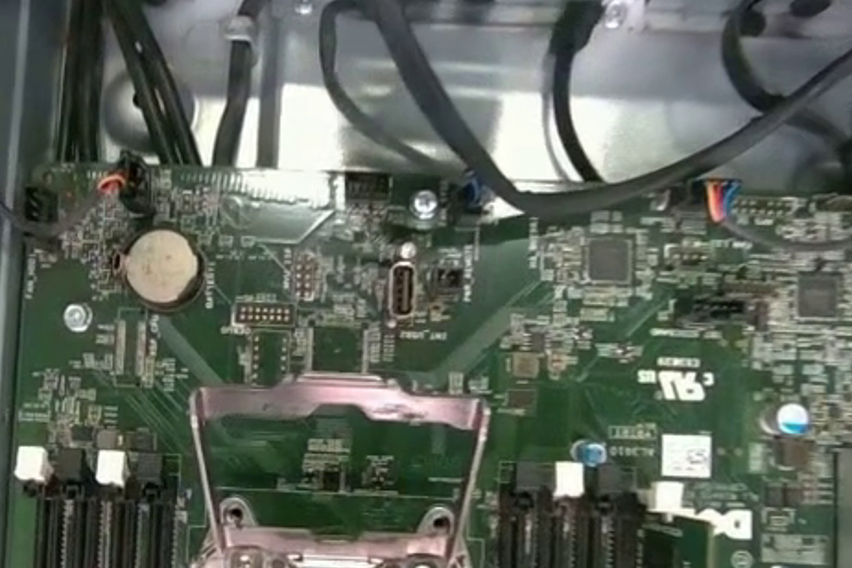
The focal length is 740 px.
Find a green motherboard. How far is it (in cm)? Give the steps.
Pixel: (677, 380)
Opposite edges: (24, 458), (841, 458)
Size in pixels = 841 - 24 = 817 px
Physical size ≈ 21.6 cm
Depth = focal length · physical size / size in pixels = 740 · 21.6 / 817 = 19.6 cm
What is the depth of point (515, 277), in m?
0.20
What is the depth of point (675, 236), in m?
0.20
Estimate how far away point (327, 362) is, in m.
0.20
